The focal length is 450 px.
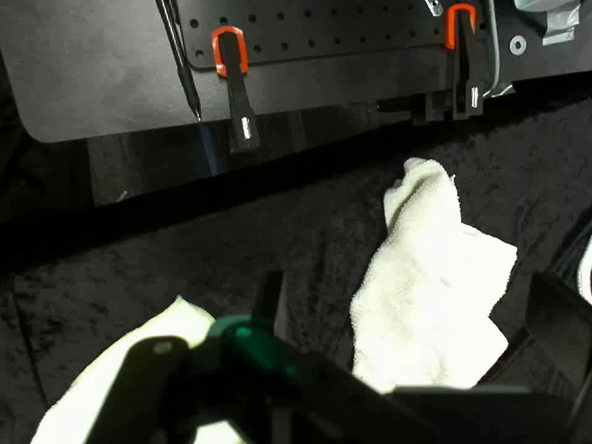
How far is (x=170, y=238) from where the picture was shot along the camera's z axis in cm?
44.9

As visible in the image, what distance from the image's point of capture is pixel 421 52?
45.3 centimetres

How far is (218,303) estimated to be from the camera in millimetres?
469

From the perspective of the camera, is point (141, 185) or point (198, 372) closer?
point (198, 372)

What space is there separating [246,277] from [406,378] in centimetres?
20.4

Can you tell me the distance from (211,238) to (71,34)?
21.5 cm

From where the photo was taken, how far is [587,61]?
1.586ft

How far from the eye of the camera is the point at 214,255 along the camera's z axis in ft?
1.507

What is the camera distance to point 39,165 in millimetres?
1311

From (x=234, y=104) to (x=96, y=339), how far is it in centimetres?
26.6

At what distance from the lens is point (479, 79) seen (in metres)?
0.449

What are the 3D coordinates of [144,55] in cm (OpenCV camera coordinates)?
(-13.5, -14.9, 41.4)

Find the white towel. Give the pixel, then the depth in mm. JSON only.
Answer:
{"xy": [431, 289], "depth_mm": 463}

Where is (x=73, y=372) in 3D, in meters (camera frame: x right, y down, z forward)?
(-0.218, 0.148, 0.459)

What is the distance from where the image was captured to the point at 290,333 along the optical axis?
48.9 centimetres

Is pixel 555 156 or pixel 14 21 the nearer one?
pixel 14 21

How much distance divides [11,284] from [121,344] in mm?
113
